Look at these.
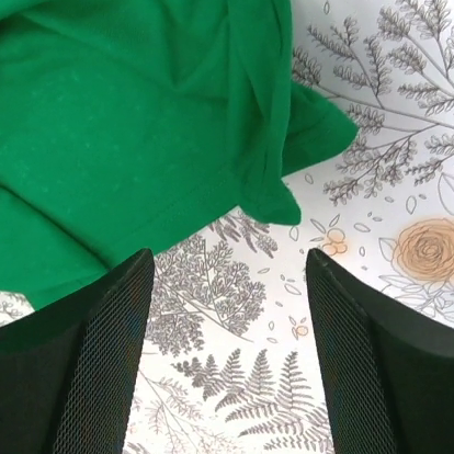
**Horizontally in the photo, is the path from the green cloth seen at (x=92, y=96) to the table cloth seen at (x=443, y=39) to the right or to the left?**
right

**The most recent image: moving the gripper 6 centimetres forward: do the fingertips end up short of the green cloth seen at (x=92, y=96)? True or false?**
true

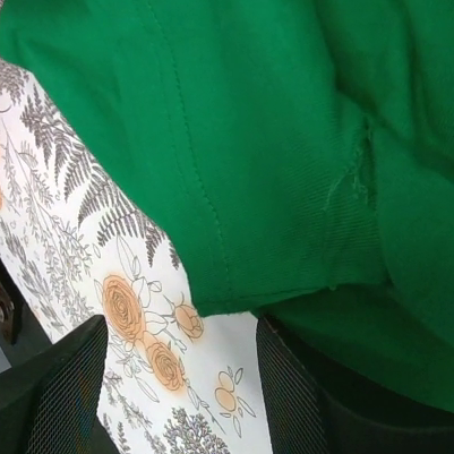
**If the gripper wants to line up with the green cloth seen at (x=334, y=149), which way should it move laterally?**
right

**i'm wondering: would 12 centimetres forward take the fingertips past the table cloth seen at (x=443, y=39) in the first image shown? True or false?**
true

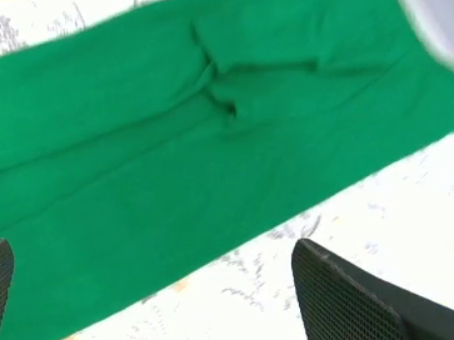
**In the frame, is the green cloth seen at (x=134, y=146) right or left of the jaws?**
left

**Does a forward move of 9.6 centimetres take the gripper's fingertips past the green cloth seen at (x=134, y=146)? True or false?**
false

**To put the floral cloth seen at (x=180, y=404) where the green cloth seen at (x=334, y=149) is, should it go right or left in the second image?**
right

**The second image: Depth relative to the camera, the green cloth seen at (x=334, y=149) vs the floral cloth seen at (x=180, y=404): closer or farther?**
closer

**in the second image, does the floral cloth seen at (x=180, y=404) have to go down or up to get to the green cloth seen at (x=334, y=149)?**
up

